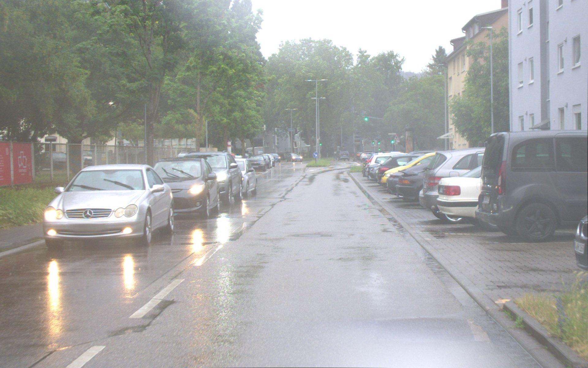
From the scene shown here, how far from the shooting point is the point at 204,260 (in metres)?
14.2

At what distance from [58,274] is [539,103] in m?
38.9

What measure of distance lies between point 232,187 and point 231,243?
46.9 feet

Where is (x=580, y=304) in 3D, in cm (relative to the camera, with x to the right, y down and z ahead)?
(225, 95, 817)

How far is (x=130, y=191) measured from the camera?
17601 mm

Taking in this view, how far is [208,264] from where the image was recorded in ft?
45.1

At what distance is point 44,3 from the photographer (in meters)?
36.5

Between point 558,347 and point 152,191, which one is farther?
point 152,191

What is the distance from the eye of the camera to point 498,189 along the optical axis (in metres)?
17.3

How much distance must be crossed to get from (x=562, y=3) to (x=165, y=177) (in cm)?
3120

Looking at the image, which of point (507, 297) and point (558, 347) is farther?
point (507, 297)

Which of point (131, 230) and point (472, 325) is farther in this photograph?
point (131, 230)

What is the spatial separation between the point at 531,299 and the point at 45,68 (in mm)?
29398

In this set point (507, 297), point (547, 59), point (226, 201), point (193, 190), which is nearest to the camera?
point (507, 297)

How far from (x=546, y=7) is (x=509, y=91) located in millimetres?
13071

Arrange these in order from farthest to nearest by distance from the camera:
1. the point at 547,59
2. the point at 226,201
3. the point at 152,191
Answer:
the point at 547,59 → the point at 226,201 → the point at 152,191

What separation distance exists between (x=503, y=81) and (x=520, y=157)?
47.0 m

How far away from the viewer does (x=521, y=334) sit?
851 cm

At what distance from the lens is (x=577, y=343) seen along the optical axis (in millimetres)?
7511

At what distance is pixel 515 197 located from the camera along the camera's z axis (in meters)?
16.6

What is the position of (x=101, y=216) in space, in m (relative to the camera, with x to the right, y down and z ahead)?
(-3.07, 0.57, 16.93)

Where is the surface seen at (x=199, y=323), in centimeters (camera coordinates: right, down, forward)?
(-80, 123, 911)

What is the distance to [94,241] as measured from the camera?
57.1 ft
